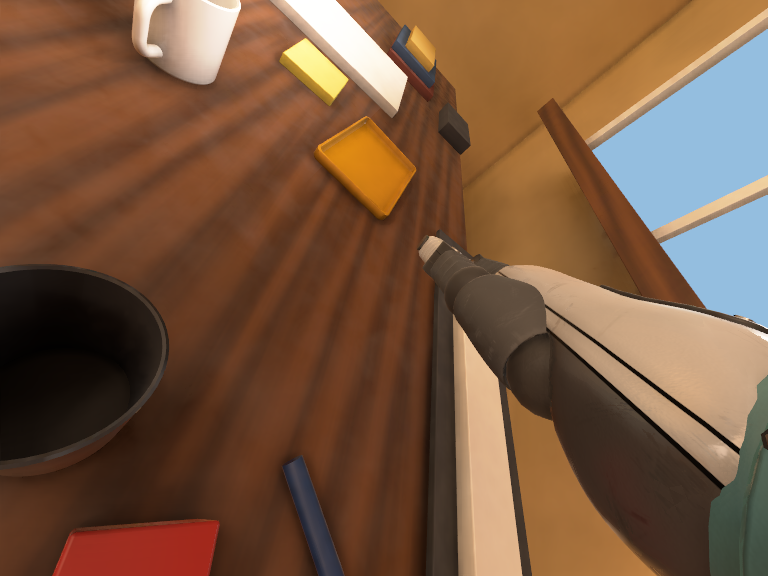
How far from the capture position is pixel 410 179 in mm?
579

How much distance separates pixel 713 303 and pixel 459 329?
57.0cm

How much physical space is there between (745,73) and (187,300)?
4.409 feet

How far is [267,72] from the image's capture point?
468mm

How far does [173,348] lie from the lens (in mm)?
223

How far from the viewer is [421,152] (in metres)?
0.734

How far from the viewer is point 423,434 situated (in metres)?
0.336

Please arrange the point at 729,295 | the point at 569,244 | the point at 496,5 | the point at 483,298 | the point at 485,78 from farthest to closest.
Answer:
the point at 485,78
the point at 496,5
the point at 569,244
the point at 729,295
the point at 483,298

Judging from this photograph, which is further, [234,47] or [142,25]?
[234,47]

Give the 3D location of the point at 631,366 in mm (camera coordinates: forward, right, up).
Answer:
(55, 45, -14)

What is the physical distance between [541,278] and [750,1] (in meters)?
1.851

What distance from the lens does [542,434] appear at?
2.850 feet

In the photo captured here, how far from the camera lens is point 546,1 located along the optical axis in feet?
4.435

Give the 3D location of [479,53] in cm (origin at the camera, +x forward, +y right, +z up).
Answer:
(151.6, 47.3, 116.1)

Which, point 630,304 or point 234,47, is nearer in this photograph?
point 630,304

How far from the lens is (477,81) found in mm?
1601

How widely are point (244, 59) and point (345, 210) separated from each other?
26.8cm

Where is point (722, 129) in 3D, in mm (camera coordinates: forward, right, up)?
(763, 844, 395)

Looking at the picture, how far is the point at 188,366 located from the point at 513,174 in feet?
5.943

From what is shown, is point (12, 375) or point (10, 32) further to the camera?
point (10, 32)

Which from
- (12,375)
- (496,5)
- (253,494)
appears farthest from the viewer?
(496,5)

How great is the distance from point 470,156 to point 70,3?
187.5cm

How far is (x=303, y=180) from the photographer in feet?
1.327
